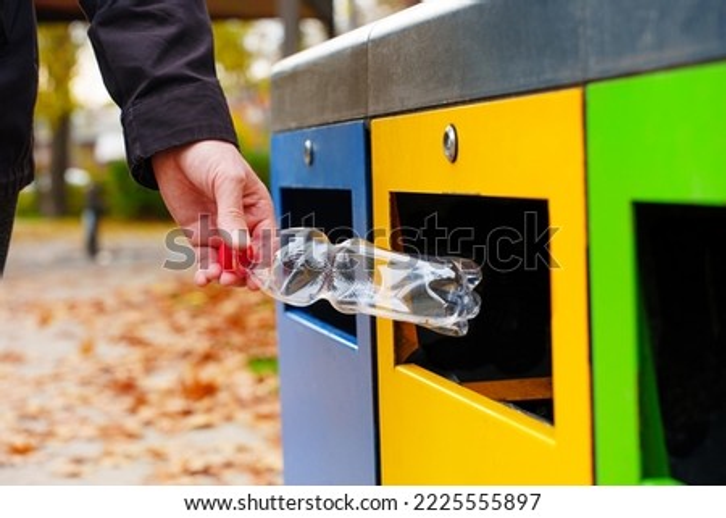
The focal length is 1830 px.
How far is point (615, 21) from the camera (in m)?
1.434
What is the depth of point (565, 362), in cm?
153.4
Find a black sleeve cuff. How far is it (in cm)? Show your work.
Location: (175, 125)
Edge pixels: (126, 149), (225, 99)
Apparent size = sqrt((225 - 126)**2 + (149 - 99)**2) = 111 px
Actual size ~ 10.1 cm
Depth = focal length * actual size / apparent size = 1830 * 10.1 / 111 = 166.5 cm
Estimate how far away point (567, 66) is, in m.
1.499
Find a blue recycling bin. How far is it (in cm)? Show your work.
Location: (320, 328)
Edge pixels: (320, 128), (329, 483)
Apparent size = sqrt((329 - 320)**2 + (483 - 128)**2) = 355 px
Actual size ~ 41.4 cm
Depth = focal length * actual size / apparent size = 1830 * 41.4 / 355 = 213.4 cm
